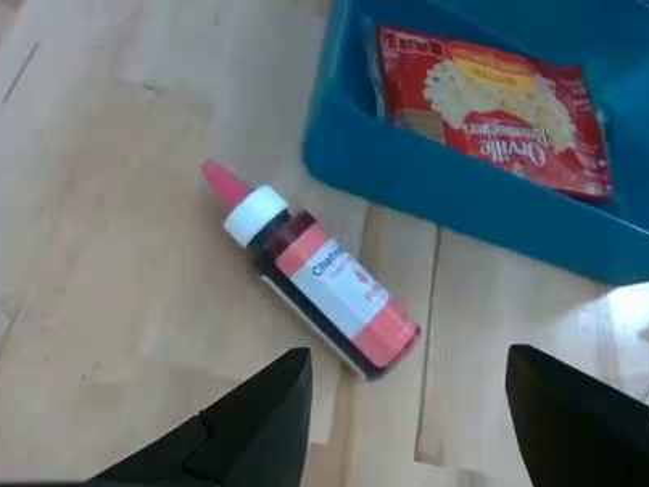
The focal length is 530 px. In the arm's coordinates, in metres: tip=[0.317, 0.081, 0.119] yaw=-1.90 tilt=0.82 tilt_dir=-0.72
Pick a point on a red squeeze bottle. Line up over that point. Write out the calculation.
Red squeeze bottle: at (313, 273)
Spot straight below the gripper: (279, 436)
Offset right in the image ≈ 0.002 m
Offset up in the image ≈ 0.062 m
Image right, in the arm's axes = (cos(yaw), sin(yaw)) = (cos(-1.90), sin(-1.90)) = (-0.323, -0.946)
Image up, in the arm's axes = (-sin(yaw), cos(yaw)) = (0.946, -0.323)
Move = offset right · image right + offset up · image up = 0.002 · (-0.323, -0.946) + 0.062 · (0.946, -0.323) = (0.058, -0.022) m
New position = tip + move = (0.317, 0.081) + (0.058, -0.022) = (0.375, 0.059) m
Distance to move = √(0.058² + (-0.022)²) = 0.062 m
Lined up before moving (within 0.02 m)? 0.062 ≥ 0.02, so no
